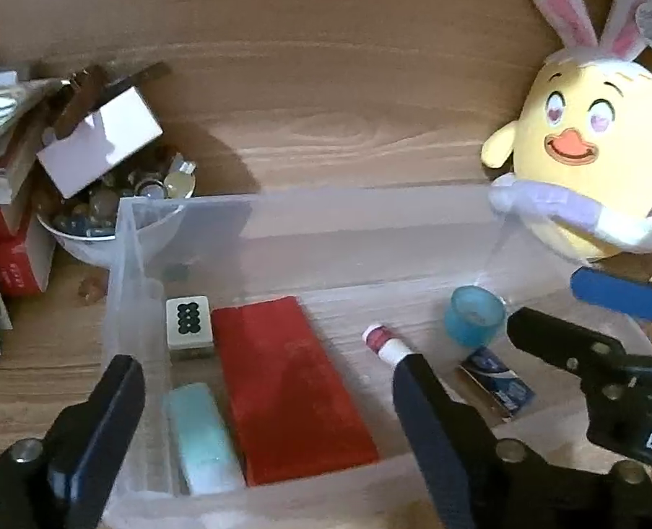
How far is the surface at (171, 188) from me, looking through this camera?
A) 0.14 m B) 0.26 m C) 0.07 m

B)

Checking: how far is the surface at (36, 379) from my camera right now?
A) 0.21 m B) 0.14 m C) 0.44 m D) 0.30 m

A)

How far do you reckon the surface at (154, 61) is from the surface at (396, 353)?
A) 0.25 m B) 0.43 m

A)

Which lies at a shorter distance from the camera: the surface at (331, 216) or the surface at (311, 419)?
A) the surface at (311, 419) B) the surface at (331, 216)

A)

The surface at (154, 61) is how far from the camera?
A) 0.46 m B) 0.27 m

B)

Next, the distance between the surface at (171, 188) and the surface at (311, 419).
A) 0.64 m B) 0.32 m C) 0.08 m D) 0.16 m

D)

In this picture, how far from the camera is the surface at (396, 353)?
A) 0.14 m B) 0.24 m

B)

How far is the surface at (87, 50) from me, looking through this camera?
A) 0.25 m B) 0.06 m C) 0.48 m D) 0.13 m

A)

